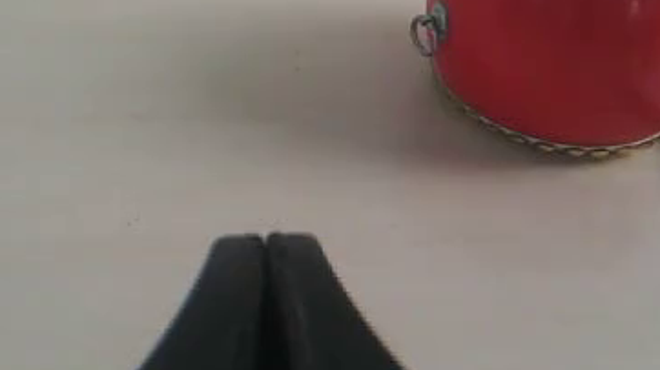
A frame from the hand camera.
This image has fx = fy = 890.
the red drum located at (x=577, y=28) left/right of gripper:
right
remaining fingertip advance to the red drum located at (x=577, y=28):
256 millimeters
